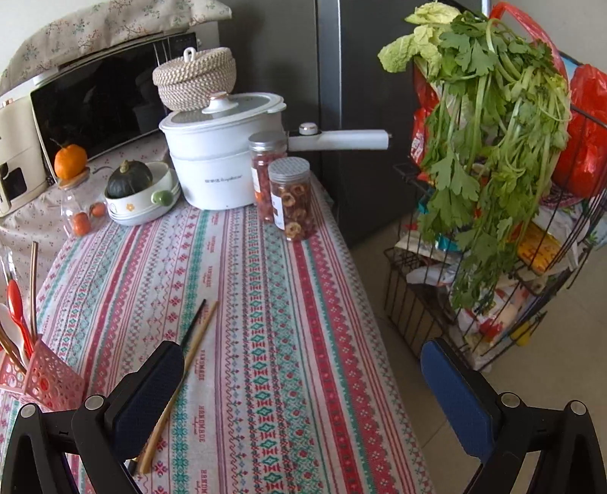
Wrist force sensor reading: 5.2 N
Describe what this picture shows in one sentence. A robot gripper's two jaws hang over a table with a patterned cloth that holds a white cooking pot, two jars, chopsticks and a pink utensil basket, beside a wire rack with leafy greens and red bags.
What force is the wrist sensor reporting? 5.2 N
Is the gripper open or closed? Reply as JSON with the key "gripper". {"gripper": "open"}
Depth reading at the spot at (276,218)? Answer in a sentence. The camera is 43.2 centimetres from the spot at (276,218).
